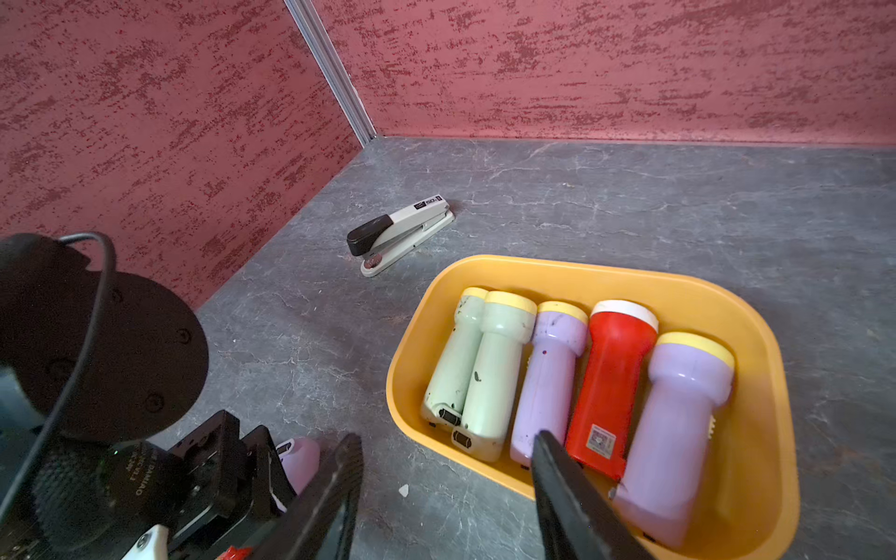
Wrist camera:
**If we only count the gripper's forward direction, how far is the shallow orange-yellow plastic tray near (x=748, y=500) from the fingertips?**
roughly 40 mm

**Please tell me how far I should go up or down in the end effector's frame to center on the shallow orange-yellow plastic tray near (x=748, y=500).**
91 mm down

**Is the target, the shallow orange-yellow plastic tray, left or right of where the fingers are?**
right

